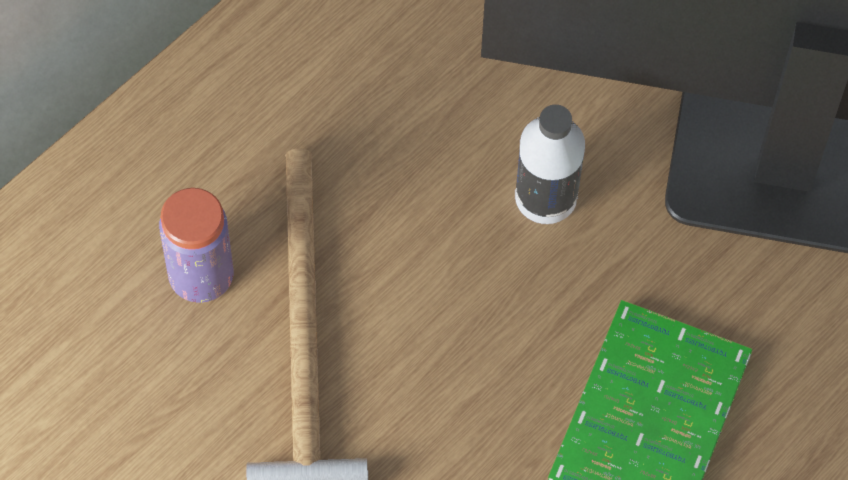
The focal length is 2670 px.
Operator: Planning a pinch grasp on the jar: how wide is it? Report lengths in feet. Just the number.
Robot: 0.2
